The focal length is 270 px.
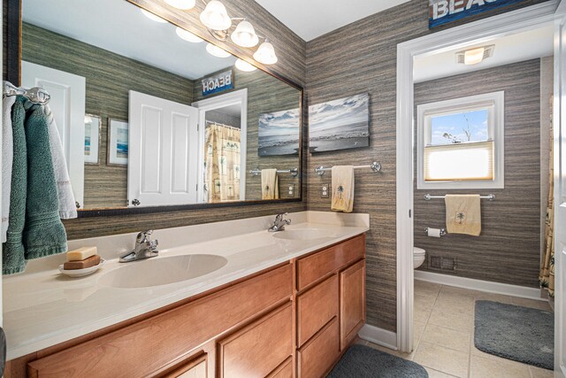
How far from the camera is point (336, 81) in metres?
2.21

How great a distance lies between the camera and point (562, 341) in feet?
4.52

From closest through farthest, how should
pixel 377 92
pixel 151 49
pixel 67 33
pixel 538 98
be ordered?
1. pixel 67 33
2. pixel 151 49
3. pixel 377 92
4. pixel 538 98

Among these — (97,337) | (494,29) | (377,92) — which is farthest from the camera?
(377,92)

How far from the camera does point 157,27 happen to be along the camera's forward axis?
4.31 feet

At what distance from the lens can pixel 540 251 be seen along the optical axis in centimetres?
264

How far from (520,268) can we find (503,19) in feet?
7.81

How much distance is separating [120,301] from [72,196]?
1.11 feet

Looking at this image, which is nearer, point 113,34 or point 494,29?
point 113,34

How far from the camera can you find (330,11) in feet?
6.48

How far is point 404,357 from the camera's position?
1800mm

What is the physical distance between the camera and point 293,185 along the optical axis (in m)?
2.22

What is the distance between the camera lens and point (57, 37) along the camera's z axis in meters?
1.01

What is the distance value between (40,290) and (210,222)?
2.74ft

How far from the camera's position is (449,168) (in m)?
3.14

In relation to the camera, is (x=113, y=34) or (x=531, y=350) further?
(x=531, y=350)

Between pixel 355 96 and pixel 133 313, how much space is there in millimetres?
1945

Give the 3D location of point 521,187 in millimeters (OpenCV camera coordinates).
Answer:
(2366, -18, 2727)

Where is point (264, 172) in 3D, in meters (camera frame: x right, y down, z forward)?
(-0.13, -0.12, 1.99)

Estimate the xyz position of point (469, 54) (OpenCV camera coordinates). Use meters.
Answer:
(1.70, -1.23, 2.51)

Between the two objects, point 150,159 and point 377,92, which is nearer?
point 150,159

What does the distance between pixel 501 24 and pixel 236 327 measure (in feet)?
6.93

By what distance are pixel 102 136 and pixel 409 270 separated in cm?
193
